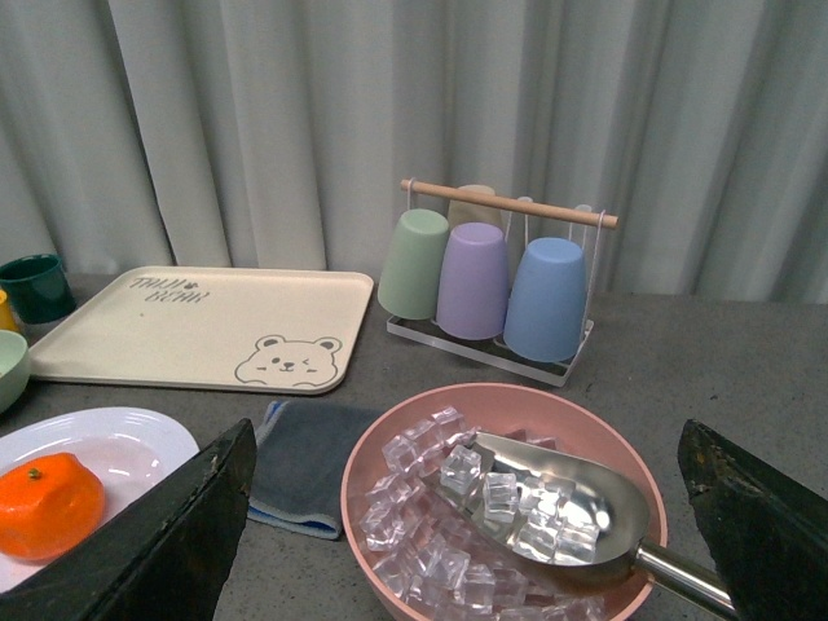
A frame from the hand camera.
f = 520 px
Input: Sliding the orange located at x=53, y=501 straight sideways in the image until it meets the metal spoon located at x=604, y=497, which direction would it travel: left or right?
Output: Right
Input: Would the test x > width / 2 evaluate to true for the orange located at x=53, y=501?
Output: No
